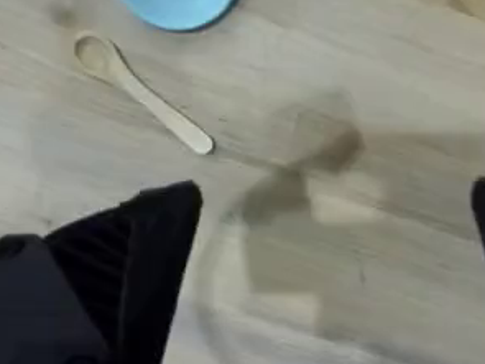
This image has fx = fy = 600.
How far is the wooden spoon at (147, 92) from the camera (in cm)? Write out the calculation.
Real span ~ 11.2 cm
Endpoints: (72, 38), (214, 140)
Apparent span = sqrt((214 - 72)**2 + (140 - 38)**2) = 175 px
Distance from the camera = focal length * real span / apparent span = 600 * 11.2 / 175 = 38.4 cm
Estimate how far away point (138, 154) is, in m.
0.38
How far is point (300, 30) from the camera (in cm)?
38.7
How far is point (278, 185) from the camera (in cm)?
38.6
